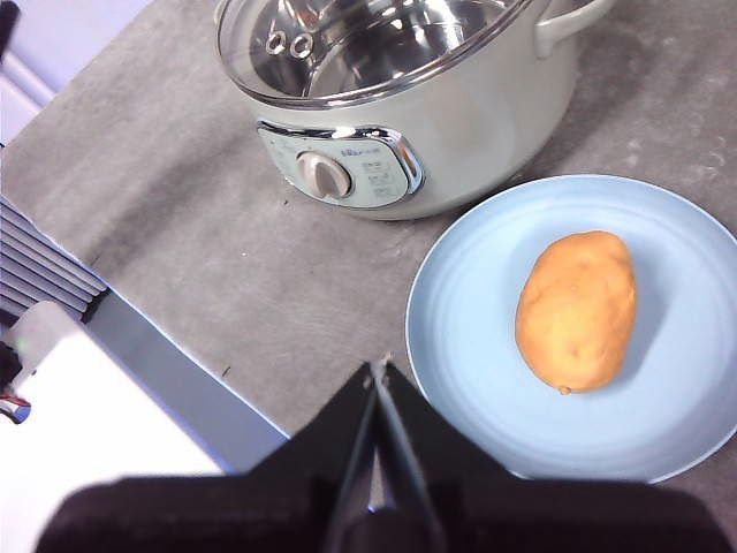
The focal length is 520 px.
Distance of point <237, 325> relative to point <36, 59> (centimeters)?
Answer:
115.9
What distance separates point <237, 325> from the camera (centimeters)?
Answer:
41.7
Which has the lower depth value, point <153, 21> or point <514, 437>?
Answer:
point <514, 437>
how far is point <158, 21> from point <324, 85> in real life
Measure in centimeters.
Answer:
42.4
